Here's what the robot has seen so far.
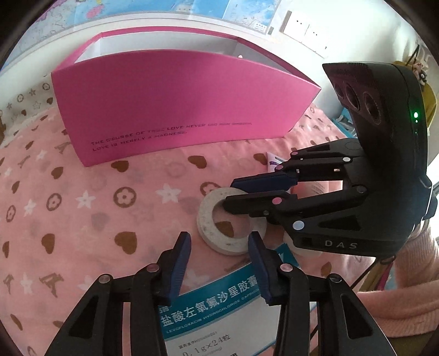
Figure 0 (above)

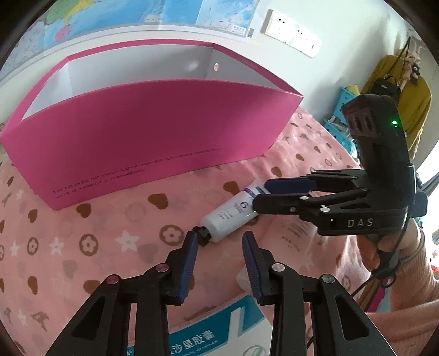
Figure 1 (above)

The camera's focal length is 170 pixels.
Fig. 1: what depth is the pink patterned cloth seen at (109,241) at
11.8 centimetres
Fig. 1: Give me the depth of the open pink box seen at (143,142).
11.9 centimetres
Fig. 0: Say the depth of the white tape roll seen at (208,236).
12.2 centimetres
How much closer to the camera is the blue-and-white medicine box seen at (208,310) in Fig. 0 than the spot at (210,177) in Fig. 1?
10.2 centimetres
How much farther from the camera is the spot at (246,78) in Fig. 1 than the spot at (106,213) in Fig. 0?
10.5 centimetres
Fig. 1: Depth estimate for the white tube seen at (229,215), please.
14.1 centimetres
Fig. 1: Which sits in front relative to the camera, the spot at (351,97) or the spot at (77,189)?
The spot at (77,189)
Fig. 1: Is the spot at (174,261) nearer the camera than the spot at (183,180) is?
Yes
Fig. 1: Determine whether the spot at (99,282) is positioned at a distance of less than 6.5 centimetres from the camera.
No
